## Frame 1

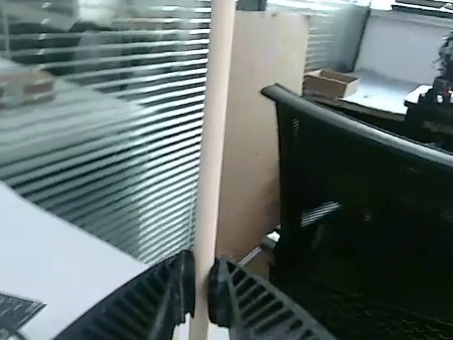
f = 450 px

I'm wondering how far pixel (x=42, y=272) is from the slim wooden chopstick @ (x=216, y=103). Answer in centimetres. 43.2
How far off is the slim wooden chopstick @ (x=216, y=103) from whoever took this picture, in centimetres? 11.9
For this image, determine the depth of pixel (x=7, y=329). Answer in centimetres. 40.2
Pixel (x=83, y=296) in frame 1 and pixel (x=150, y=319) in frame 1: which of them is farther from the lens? pixel (x=83, y=296) in frame 1
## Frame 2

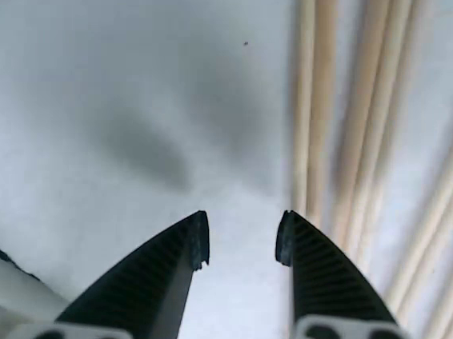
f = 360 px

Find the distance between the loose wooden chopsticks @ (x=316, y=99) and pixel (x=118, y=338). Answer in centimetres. 9.8
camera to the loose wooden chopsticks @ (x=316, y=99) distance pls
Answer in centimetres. 12.9
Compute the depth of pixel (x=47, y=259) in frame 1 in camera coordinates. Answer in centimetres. 50.2
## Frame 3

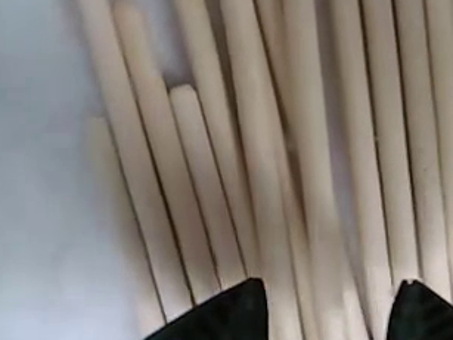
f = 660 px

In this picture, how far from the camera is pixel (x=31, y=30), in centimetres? 13.3
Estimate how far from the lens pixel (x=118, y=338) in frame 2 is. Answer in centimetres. 7.4
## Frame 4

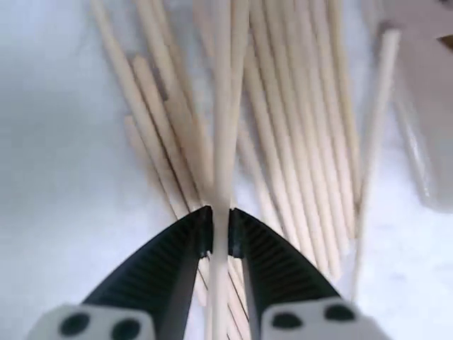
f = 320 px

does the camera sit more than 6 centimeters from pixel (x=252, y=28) yes
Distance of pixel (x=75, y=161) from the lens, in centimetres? 13.1
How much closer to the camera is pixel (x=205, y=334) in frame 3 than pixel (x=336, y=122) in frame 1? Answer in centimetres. 49.1
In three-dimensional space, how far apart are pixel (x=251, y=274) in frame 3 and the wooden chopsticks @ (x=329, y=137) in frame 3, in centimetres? 3.4
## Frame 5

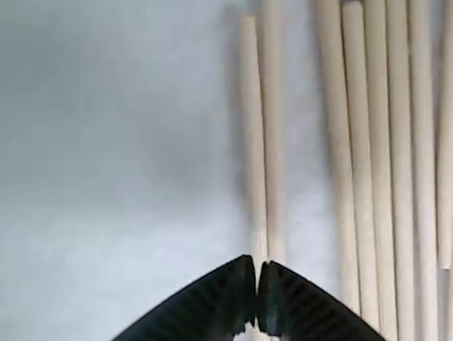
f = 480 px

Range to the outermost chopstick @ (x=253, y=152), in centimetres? 14.5
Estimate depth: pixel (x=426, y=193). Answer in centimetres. 14.9
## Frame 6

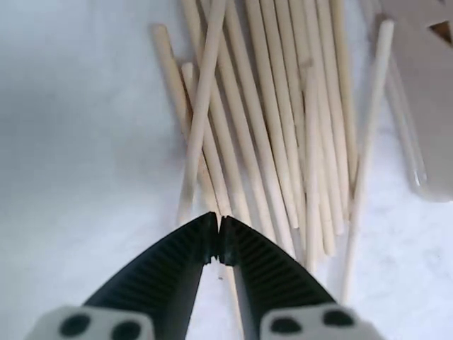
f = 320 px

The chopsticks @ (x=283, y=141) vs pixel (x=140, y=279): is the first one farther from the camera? yes
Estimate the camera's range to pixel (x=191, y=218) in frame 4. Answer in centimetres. 12.4
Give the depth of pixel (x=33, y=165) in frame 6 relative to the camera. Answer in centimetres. 13.6
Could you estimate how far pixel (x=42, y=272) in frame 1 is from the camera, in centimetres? 48.1
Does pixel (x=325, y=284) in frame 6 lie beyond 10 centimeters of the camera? yes
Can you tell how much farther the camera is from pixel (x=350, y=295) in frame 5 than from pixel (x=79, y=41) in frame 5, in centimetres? 2.2
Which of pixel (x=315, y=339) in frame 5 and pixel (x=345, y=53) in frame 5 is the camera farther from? pixel (x=345, y=53) in frame 5
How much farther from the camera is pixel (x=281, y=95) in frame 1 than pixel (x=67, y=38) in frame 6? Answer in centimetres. 51.6
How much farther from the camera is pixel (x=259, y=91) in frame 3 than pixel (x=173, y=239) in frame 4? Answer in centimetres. 2.4
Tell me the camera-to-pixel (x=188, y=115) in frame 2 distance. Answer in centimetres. 13.1
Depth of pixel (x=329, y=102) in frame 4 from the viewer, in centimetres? 14.5
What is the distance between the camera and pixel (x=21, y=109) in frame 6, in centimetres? 13.0
